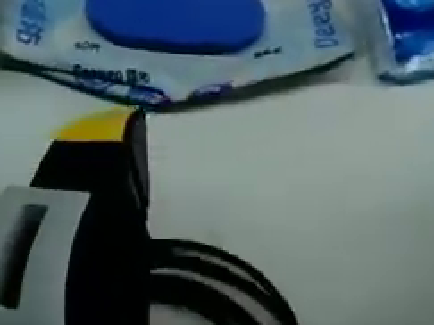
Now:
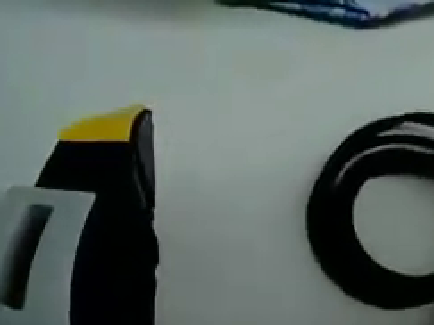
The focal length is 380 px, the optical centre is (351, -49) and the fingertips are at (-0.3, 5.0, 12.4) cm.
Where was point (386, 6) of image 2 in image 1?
[187, 86]
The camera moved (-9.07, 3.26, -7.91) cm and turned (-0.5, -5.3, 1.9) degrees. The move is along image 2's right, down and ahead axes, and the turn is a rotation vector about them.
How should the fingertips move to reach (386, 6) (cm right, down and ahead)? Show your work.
Match in image 1: (187, 86)
Lens distortion: too large to triangulate
Estimated depth ≈ 26.6 cm
Right of the camera = (x - centre x) × depth / focal length = (386 - 351) × 26.6 / 380 = 2.5 cm
Down from the camera = (y - centre y) × depth / focal length = (6 - (-49)) × 26.6 / 380 = 3.9 cm
From the fingertips = (right, down, depth) - fingertips = (2.5, 3.9, 26.6) - (-0.3, 5.0, 12.4) = (2.8, -1.1, 14.2) cm
Would closing now pinch that exact spot? no
